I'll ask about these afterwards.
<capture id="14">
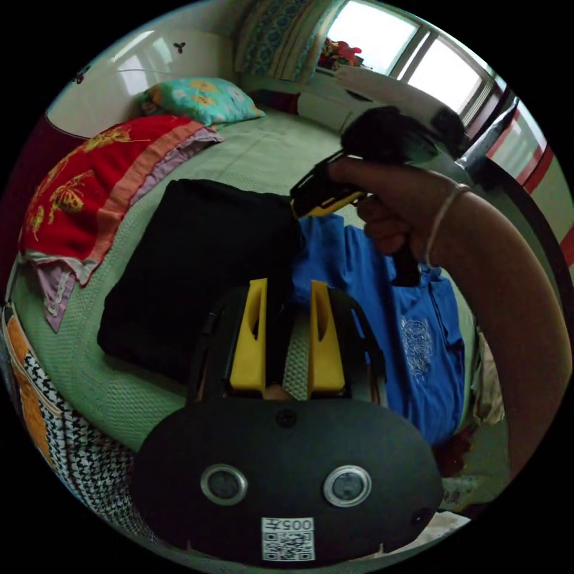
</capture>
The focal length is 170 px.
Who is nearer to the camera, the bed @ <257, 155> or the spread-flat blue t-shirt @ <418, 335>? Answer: The spread-flat blue t-shirt.
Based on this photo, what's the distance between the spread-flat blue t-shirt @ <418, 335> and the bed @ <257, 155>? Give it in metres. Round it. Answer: 0.76 meters.
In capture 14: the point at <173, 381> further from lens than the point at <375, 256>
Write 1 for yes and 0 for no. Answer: 0
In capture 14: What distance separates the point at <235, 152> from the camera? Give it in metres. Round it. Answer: 0.46 meters.
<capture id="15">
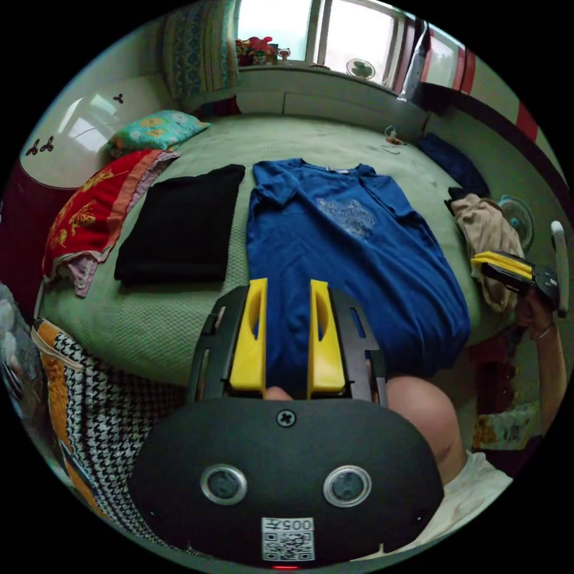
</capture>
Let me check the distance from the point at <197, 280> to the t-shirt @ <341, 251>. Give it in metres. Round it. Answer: 0.32 meters.
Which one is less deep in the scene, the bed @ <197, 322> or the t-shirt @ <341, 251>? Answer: The bed.
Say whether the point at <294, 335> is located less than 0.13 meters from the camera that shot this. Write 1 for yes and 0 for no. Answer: 0
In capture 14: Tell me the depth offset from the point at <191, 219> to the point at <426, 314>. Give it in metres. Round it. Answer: 0.11 meters.
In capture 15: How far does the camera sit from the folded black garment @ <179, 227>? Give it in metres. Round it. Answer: 0.34 meters.
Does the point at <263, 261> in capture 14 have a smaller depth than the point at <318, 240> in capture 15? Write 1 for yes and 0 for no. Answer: 1
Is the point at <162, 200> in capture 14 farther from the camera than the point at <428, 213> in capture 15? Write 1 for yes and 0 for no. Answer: 0
